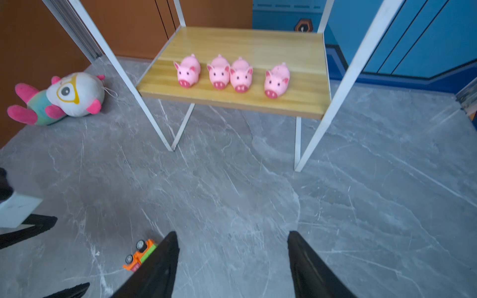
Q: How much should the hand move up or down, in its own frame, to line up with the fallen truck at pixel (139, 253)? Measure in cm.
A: Down: 17.6 cm
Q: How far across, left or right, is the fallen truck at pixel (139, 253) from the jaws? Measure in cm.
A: Left: 15.1 cm
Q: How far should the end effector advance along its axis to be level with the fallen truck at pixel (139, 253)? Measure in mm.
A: 103 mm
